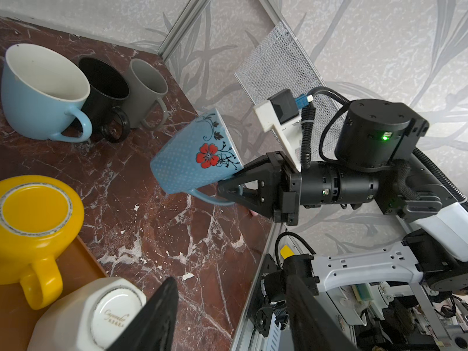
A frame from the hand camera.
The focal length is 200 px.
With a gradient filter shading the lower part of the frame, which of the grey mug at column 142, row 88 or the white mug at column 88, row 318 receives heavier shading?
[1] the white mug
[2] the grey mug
1
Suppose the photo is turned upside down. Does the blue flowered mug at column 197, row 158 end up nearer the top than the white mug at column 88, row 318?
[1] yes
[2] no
2
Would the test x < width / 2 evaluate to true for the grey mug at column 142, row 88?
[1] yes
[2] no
1
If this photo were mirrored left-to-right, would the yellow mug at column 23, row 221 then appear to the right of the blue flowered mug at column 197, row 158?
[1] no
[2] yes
2
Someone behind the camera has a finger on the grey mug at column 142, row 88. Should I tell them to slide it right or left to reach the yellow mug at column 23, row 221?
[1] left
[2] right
1
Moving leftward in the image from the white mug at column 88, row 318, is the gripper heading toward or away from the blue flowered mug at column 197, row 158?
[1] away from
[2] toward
1
